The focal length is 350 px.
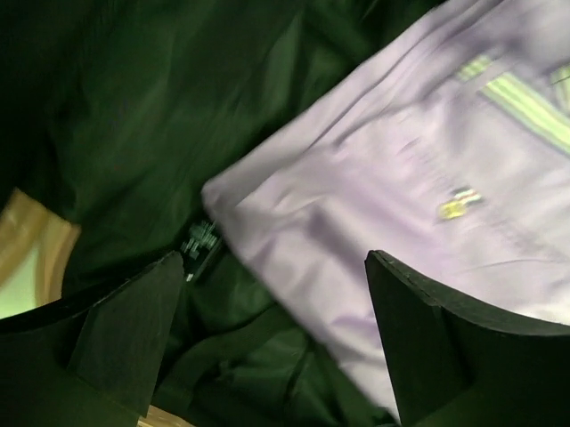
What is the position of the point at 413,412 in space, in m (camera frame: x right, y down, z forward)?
(0.036, 0.056, 0.099)

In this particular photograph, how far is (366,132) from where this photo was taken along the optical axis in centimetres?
27.4

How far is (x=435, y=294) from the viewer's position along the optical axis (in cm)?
9.2

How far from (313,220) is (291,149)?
55mm

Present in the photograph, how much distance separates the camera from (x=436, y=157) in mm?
278

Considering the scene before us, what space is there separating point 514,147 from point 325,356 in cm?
22.9

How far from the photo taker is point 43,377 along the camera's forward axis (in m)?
0.07

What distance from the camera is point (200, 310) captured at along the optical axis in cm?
25.4

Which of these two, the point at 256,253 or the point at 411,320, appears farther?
the point at 256,253

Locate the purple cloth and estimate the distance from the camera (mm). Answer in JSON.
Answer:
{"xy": [401, 178], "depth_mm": 270}

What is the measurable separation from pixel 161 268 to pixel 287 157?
15.0 cm

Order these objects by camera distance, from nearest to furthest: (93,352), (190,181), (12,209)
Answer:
(93,352) < (12,209) < (190,181)

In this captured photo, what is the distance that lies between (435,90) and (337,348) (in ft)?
0.73

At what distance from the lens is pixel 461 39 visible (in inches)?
11.09

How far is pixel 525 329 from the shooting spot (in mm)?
63

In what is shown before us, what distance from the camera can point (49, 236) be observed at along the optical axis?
0.19 m

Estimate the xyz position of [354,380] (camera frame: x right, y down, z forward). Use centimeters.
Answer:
(5.5, 13.2, 28.3)

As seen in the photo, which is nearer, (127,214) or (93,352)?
(93,352)
